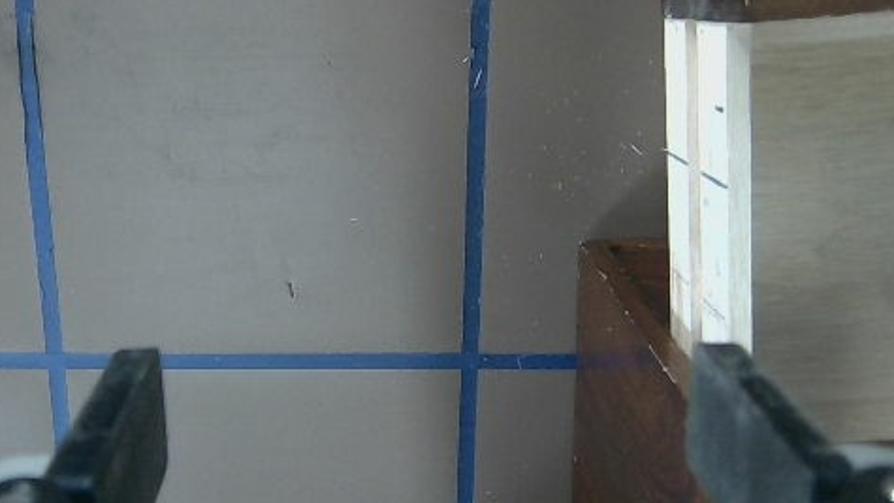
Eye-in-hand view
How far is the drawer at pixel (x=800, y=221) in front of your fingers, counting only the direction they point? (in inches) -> 7.4
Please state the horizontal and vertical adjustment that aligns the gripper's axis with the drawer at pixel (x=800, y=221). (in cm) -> 15.7 right; 3.2 down
